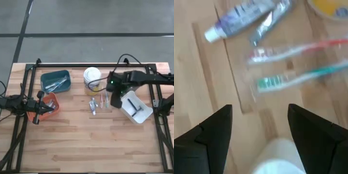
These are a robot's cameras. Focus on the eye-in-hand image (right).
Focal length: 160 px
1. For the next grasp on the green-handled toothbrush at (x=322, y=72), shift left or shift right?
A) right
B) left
A
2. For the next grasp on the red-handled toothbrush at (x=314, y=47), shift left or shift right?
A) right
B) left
A
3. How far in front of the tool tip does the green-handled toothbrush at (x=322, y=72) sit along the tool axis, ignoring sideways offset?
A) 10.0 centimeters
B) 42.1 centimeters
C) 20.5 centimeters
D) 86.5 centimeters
A
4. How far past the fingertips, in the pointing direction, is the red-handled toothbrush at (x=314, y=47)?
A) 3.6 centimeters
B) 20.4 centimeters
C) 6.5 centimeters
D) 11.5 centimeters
D
